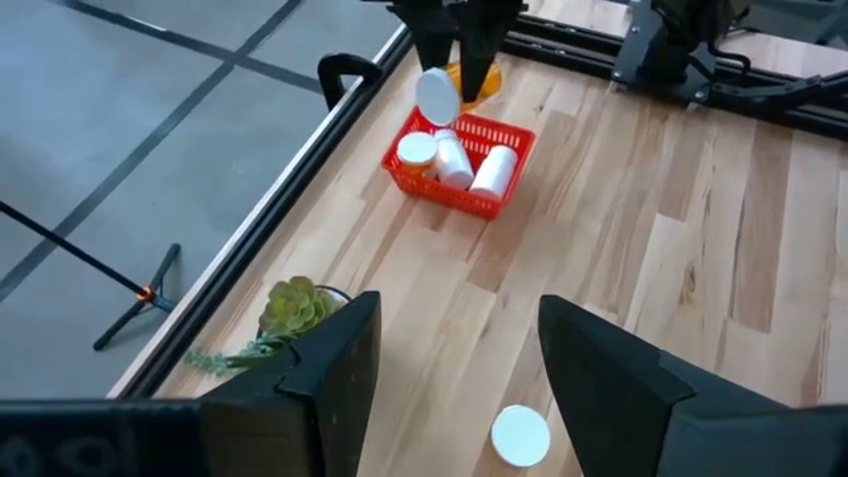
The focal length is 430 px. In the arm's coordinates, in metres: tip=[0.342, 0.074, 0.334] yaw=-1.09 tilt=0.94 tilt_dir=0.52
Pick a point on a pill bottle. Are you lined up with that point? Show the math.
Pill bottle: pixel (440, 104)
Spot straight below the gripper: (459, 468)
Offset right in the image: about -0.006 m
Offset up in the image: about 0.242 m
Image right, in the arm's axes = (cos(yaw), sin(yaw)) = (cos(-1.09), sin(-1.09)) = (0.462, -0.887)
Image up, in the arm's axes = (-sin(yaw), cos(yaw)) = (0.887, 0.462)
Move = offset right * image right + offset up * image up = -0.006 * (0.462, -0.887) + 0.242 * (0.887, 0.462) = (0.212, 0.117) m
Target = tip + move = (0.342, 0.074) + (0.212, 0.117) = (0.554, 0.191) m
Distance to move = sqrt(0.212^2 + 0.117^2) = 0.242 m
Lined up (within 0.02 m)? 0.242 >= 0.02, so no
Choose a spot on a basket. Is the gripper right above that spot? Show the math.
Basket: pixel (484, 133)
Spot straight below the gripper: (459, 468)
Offset right in the image: about 0.045 m
Offset up in the image: about 0.355 m
Image right, in the arm's axes = (cos(yaw), sin(yaw)) = (cos(-1.09), sin(-1.09)) = (0.462, -0.887)
Image up, in the arm's axes = (-sin(yaw), cos(yaw)) = (0.887, 0.462)
Move = offset right * image right + offset up * image up = 0.045 * (0.462, -0.887) + 0.355 * (0.887, 0.462) = (0.336, 0.124) m
Target = tip + move = (0.342, 0.074) + (0.336, 0.124) = (0.678, 0.198) m
Distance to move = sqrt(0.336^2 + 0.124^2) = 0.358 m
Lined up (within 0.02 m)? 0.358 >= 0.02, so no
